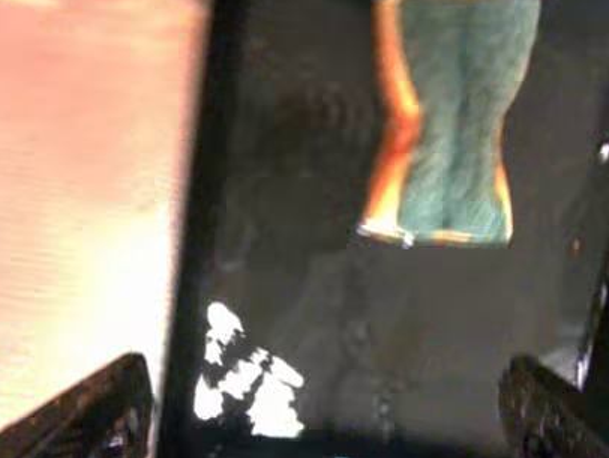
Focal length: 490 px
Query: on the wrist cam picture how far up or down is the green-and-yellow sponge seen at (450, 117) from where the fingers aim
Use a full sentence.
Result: The vertical component of the green-and-yellow sponge seen at (450, 117)'s offset from the gripper axis, in the wrist image, is 2.7 centimetres up.
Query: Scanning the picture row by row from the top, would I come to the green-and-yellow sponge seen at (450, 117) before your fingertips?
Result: Yes.
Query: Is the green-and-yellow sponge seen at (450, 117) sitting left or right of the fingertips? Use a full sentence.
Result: Relative to my fingers, the green-and-yellow sponge seen at (450, 117) is on my right.
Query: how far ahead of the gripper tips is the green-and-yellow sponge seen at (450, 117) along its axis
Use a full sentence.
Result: Looking down the gripper's axis, the fingertips are behind the green-and-yellow sponge seen at (450, 117) by 9.3 centimetres.
